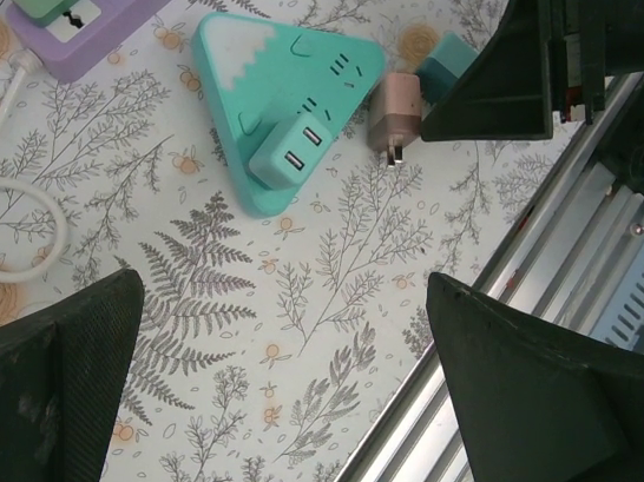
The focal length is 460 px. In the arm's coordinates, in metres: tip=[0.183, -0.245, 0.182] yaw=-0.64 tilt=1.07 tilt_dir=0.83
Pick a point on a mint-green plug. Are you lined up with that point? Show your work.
Mint-green plug: pixel (295, 151)
Spot straight below the gripper: (237, 297)
Gap right in the picture ≈ 0.024 m
Gap up in the picture ≈ 0.079 m
Picture right, in the arm's axes = (cos(yaw), sin(yaw)) = (cos(-0.64), sin(-0.64)) = (0.802, -0.597)
Picture up, in the arm's axes = (-sin(yaw), cos(yaw)) = (0.597, 0.802)
Move = gap right * picture right + gap up * picture up = 0.024 * (0.802, -0.597) + 0.079 * (0.597, 0.802) = (0.066, 0.049) m
New position = tip + move = (0.183, -0.245) + (0.066, 0.049) = (0.249, -0.196) m
Length of the move = sqrt(0.066^2 + 0.049^2) = 0.082 m
Lined up (within 0.02 m)? 0.082 >= 0.02, so no
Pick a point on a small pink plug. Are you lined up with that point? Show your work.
Small pink plug: pixel (392, 114)
Spot straight below the gripper: (237, 297)
Gap right in the picture ≈ 0.100 m
Gap up in the picture ≈ 0.124 m
Picture right, in the arm's axes = (cos(yaw), sin(yaw)) = (cos(-0.64), sin(-0.64)) = (0.802, -0.597)
Picture up, in the arm's axes = (-sin(yaw), cos(yaw)) = (0.597, 0.802)
Move = gap right * picture right + gap up * picture up = 0.100 * (0.802, -0.597) + 0.124 * (0.597, 0.802) = (0.154, 0.040) m
New position = tip + move = (0.183, -0.245) + (0.154, 0.040) = (0.337, -0.205) m
Length of the move = sqrt(0.154^2 + 0.040^2) = 0.159 m
Lined up (within 0.02 m)? 0.159 >= 0.02, so no
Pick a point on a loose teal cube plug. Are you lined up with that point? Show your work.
Loose teal cube plug: pixel (451, 57)
Spot straight below the gripper: (237, 297)
Gap right in the picture ≈ 0.154 m
Gap up in the picture ≈ 0.181 m
Picture right, in the arm's axes = (cos(yaw), sin(yaw)) = (cos(-0.64), sin(-0.64)) = (0.802, -0.597)
Picture up, in the arm's axes = (-sin(yaw), cos(yaw)) = (0.597, 0.802)
Move = gap right * picture right + gap up * picture up = 0.154 * (0.802, -0.597) + 0.181 * (0.597, 0.802) = (0.232, 0.053) m
New position = tip + move = (0.183, -0.245) + (0.232, 0.053) = (0.415, -0.192) m
Length of the move = sqrt(0.232^2 + 0.053^2) = 0.238 m
Lined up (within 0.02 m)? 0.238 >= 0.02, so no
